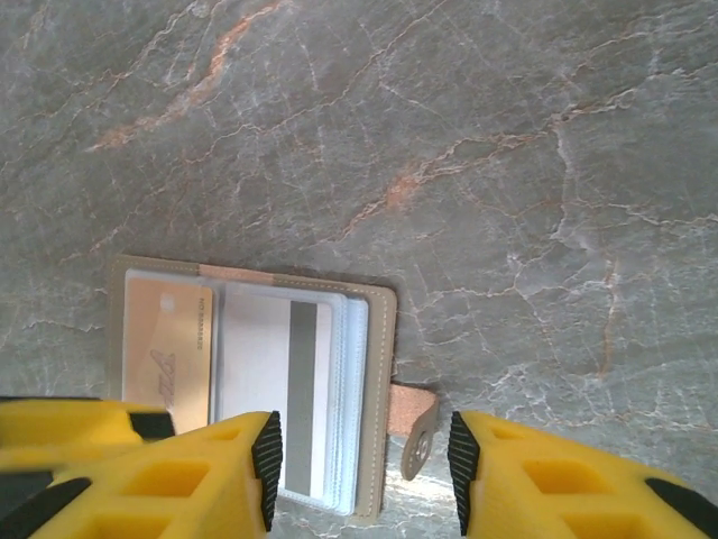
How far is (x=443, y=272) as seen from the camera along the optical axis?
0.577 ft

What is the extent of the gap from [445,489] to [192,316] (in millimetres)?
138

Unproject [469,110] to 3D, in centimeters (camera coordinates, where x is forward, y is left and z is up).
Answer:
(16.9, -4.1, 6.0)

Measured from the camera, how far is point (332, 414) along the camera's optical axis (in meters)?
0.187

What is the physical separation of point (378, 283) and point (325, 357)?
0.039 metres

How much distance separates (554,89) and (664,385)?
11.1 cm

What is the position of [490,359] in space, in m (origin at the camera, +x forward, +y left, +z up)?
(0.171, -0.050, -0.037)

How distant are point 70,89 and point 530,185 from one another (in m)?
0.254

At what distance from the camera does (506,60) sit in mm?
163

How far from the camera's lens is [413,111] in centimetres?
17.7

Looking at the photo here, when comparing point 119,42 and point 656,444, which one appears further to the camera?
point 119,42

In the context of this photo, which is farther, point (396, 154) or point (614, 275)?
point (396, 154)

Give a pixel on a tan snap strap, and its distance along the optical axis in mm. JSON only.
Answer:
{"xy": [417, 425], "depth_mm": 171}

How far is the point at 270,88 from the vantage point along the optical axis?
20.0 centimetres

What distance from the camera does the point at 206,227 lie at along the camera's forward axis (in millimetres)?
217

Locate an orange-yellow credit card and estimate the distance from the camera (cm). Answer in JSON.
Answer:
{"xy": [168, 348], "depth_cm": 21.7}

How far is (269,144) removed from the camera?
202 mm

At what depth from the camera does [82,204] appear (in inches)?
9.75

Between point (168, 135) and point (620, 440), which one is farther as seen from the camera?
point (168, 135)
